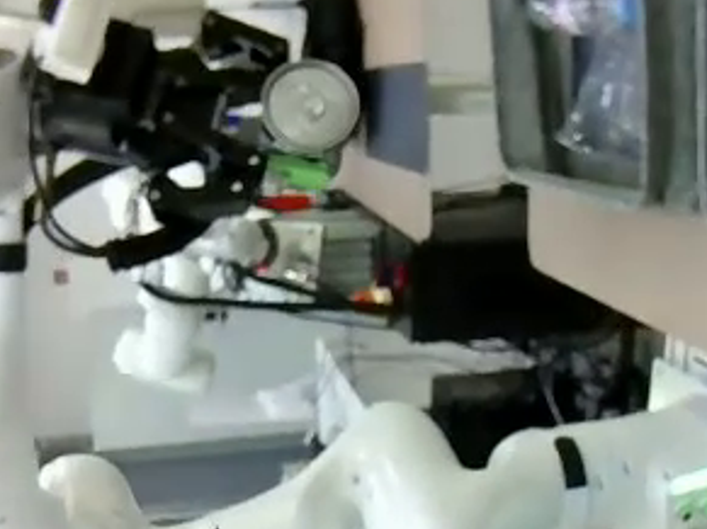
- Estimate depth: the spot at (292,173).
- 54.8 centimetres
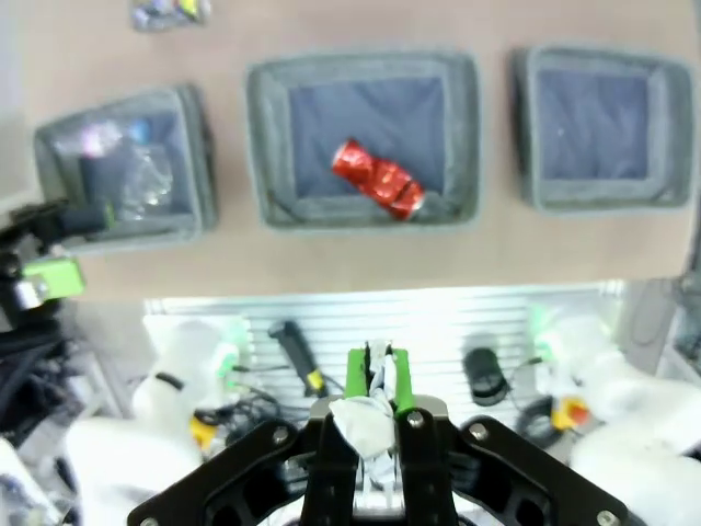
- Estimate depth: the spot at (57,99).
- 50.6 centimetres
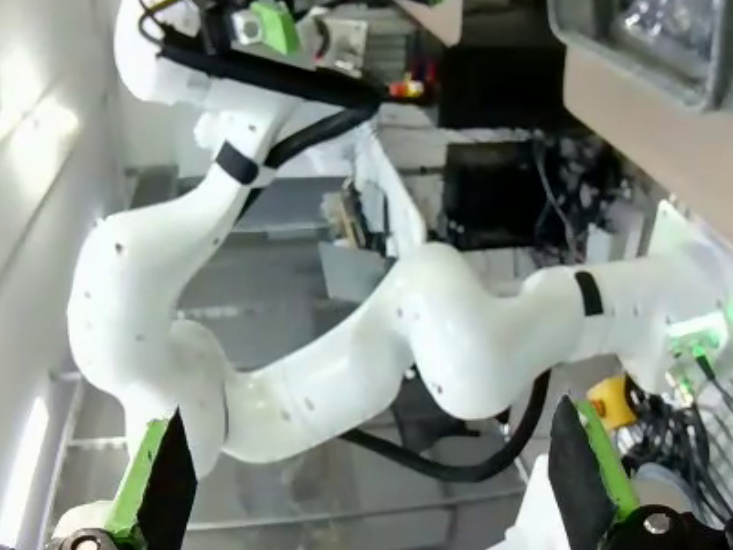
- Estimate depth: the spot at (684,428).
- 79.9 centimetres
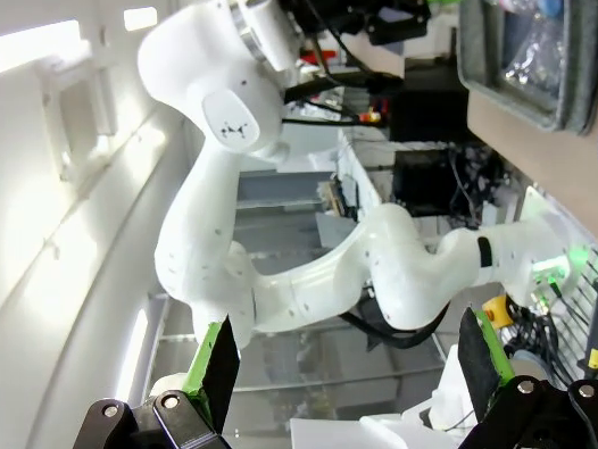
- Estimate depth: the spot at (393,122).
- 165.6 centimetres
